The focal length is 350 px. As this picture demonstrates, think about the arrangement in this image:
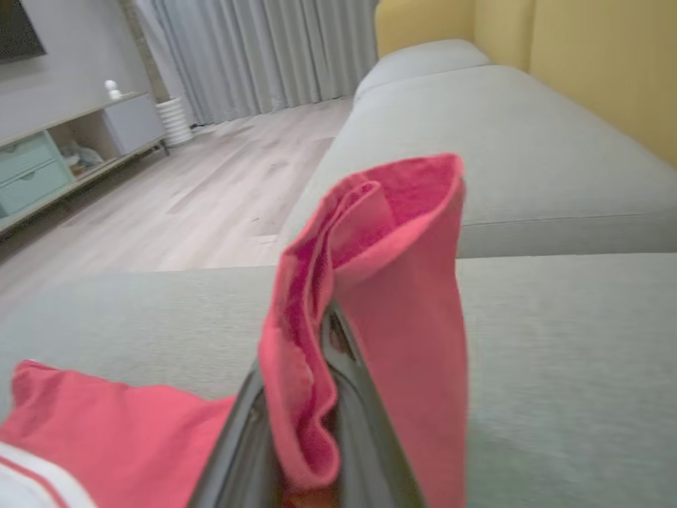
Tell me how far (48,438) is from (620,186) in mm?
615

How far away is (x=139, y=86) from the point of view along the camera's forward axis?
116.26 inches

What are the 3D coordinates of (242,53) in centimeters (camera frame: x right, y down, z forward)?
(-90.3, -187.6, 331.4)

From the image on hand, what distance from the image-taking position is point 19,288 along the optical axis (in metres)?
1.293

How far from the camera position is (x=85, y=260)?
139.3 cm

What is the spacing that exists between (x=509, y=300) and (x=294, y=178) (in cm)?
154.2

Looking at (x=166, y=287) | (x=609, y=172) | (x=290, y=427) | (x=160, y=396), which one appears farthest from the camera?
(x=609, y=172)

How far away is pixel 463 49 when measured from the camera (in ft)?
5.755

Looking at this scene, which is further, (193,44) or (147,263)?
(193,44)

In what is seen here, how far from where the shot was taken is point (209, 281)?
0.395m

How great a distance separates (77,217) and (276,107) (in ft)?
7.267

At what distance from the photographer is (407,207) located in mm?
139

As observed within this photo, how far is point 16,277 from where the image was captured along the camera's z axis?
1395mm

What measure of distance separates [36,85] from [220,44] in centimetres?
170.6

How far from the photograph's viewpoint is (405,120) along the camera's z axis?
811mm

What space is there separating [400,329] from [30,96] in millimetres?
2919

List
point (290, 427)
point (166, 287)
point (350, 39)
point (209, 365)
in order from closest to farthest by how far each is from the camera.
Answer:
point (290, 427), point (209, 365), point (166, 287), point (350, 39)

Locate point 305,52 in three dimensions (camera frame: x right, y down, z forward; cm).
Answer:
(-30.8, -181.2, 325.0)

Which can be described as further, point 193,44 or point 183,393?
point 193,44

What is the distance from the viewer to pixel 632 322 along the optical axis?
23.4 centimetres

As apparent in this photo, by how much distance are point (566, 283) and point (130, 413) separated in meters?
0.329

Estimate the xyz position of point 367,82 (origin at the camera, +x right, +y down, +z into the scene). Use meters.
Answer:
(0.133, -0.804, 1.714)

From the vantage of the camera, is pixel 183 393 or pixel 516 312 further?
pixel 516 312
